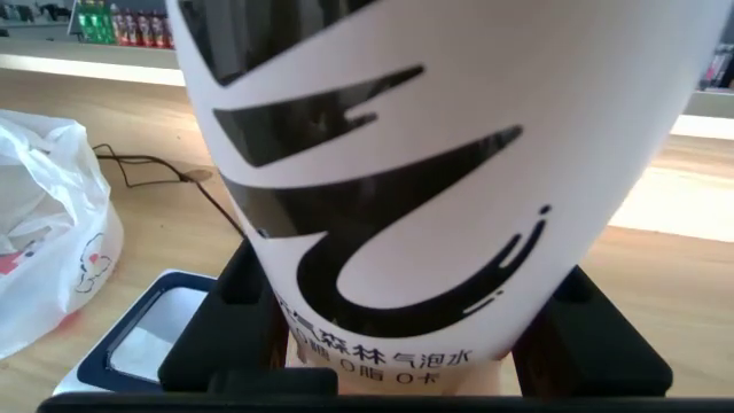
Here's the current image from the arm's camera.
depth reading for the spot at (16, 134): 38 cm
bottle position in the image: (414, 172)
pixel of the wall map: not found
